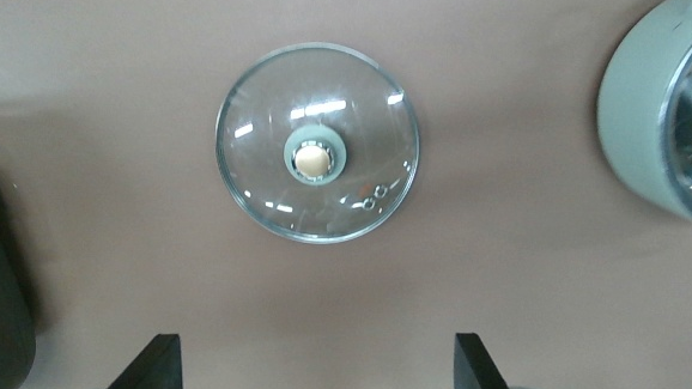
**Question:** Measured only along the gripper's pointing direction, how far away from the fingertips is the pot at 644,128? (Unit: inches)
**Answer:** ~10.6in

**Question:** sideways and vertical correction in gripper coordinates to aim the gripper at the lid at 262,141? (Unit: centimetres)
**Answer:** Left 9.2cm, up 6.0cm

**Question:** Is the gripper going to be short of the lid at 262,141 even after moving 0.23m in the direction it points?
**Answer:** Yes

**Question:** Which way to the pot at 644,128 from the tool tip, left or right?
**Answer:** Right

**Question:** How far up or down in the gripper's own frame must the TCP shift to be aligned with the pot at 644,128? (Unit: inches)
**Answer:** Up 3.0in

